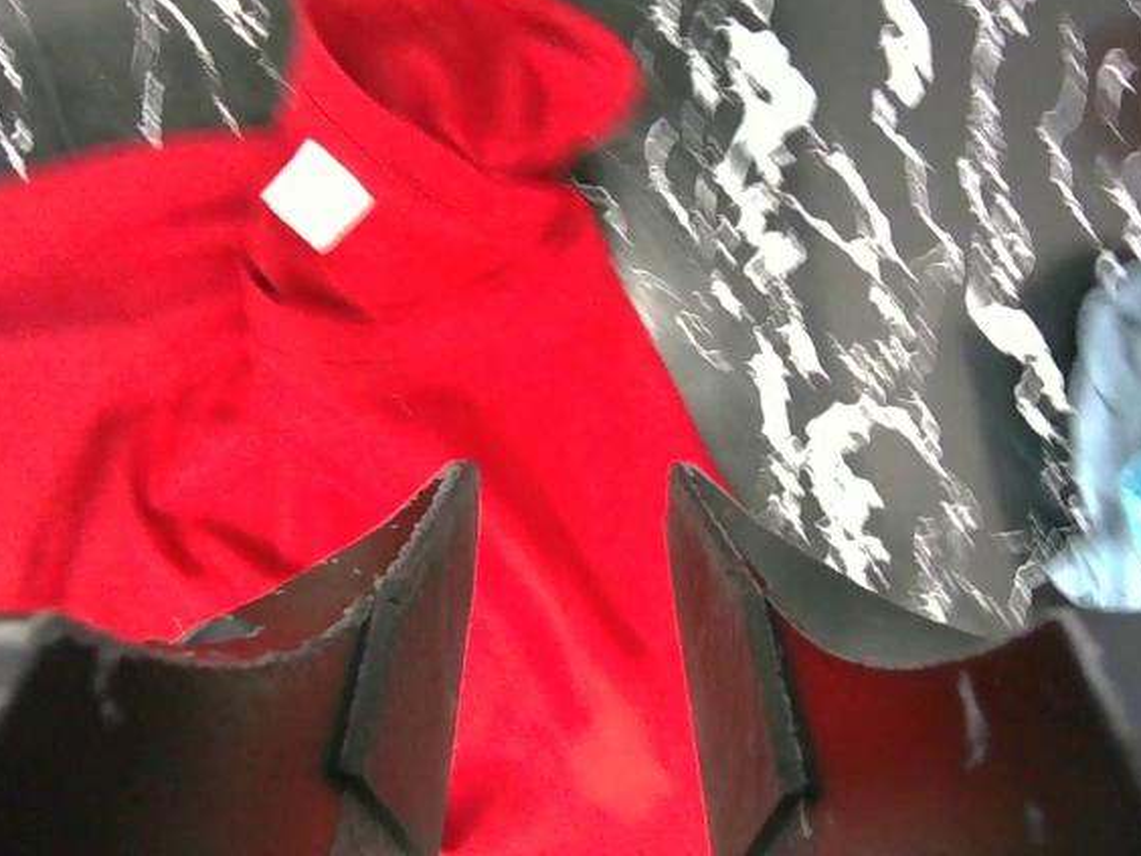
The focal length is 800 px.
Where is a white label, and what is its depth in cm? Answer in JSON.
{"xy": [316, 197], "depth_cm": 25.8}
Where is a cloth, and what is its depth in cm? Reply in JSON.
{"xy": [187, 389], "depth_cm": 28.2}
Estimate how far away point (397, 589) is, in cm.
8.7
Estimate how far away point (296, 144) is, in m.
0.260
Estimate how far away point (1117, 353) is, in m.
0.309
